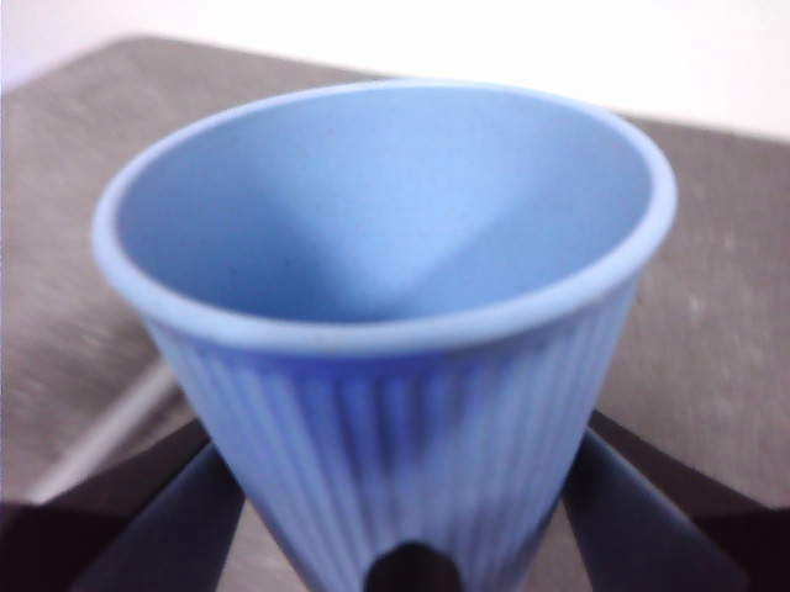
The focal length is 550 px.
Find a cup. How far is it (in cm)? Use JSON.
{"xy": [395, 408], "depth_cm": 5.8}
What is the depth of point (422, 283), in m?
0.125
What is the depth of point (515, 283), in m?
0.113
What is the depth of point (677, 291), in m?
0.421
